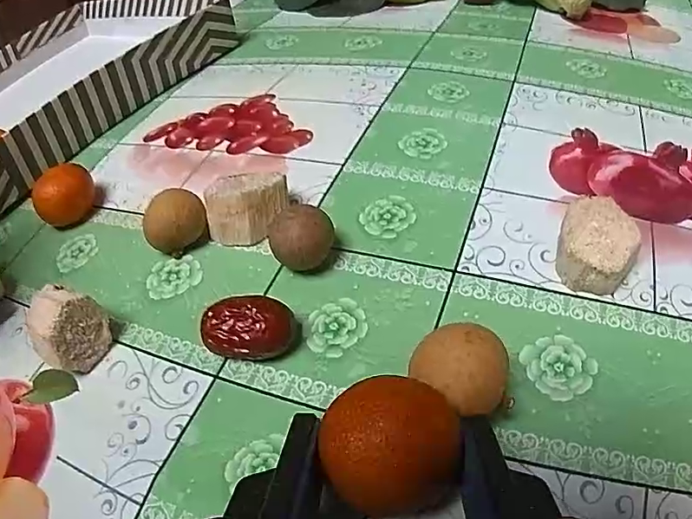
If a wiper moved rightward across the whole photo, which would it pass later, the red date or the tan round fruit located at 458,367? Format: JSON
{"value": "the tan round fruit"}
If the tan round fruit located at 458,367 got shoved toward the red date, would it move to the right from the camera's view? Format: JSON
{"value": "no"}
